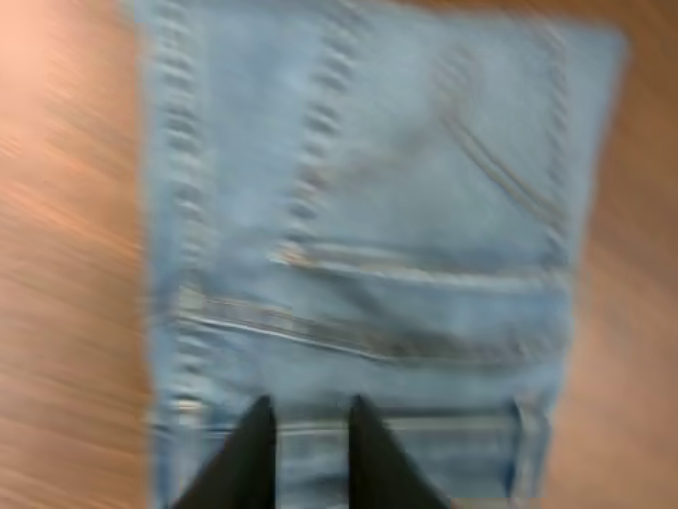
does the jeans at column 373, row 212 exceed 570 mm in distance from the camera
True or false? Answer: False.
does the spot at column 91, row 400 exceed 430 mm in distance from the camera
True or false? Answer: False.
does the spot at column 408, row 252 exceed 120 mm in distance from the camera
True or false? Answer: True.
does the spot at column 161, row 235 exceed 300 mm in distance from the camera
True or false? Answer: False.
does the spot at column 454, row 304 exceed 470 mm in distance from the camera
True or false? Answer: False.
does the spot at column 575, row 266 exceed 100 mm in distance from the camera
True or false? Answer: True.
